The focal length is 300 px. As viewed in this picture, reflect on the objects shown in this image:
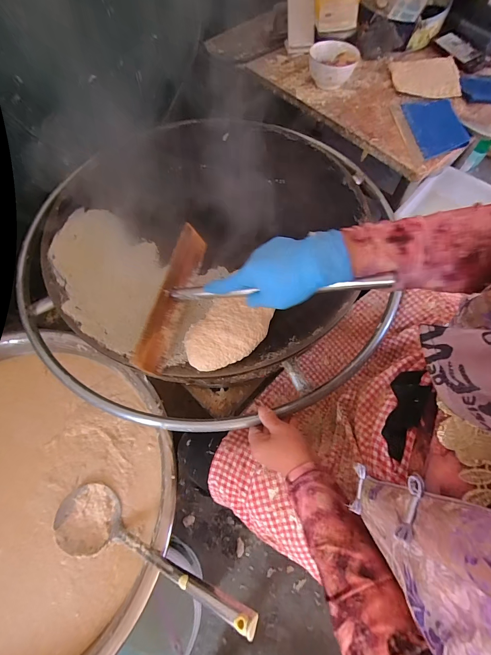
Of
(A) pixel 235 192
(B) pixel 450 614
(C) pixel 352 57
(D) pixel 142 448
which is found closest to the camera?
(B) pixel 450 614

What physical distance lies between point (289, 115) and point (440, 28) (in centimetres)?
44.1

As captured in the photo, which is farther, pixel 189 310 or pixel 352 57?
pixel 352 57

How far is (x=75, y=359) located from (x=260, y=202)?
522 mm

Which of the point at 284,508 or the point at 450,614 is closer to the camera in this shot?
the point at 450,614

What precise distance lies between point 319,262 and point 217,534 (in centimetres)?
83.3

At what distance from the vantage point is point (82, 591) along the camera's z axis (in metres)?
0.488

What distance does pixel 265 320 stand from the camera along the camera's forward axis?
1.436 feet

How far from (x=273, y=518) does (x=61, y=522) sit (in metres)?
0.385

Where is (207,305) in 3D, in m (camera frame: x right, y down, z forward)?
(-0.059, -0.034, 0.468)

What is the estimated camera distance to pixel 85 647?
456mm

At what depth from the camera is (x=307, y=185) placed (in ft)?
1.936

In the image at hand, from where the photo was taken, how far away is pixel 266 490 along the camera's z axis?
42.5 centimetres

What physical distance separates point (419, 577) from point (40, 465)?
0.631 meters

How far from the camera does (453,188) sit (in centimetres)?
84.6

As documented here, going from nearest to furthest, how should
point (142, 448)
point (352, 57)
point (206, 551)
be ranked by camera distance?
point (142, 448) → point (352, 57) → point (206, 551)

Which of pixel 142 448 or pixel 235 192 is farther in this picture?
pixel 142 448

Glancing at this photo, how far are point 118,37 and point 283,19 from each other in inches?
20.37

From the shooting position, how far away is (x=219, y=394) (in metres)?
0.637

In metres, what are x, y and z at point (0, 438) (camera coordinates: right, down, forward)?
(-0.488, 0.220, 0.595)

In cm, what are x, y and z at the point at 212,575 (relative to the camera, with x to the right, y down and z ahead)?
(-8.5, 63.6, 76.9)

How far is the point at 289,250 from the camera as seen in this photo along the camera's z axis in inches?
12.64

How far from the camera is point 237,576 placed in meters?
0.776
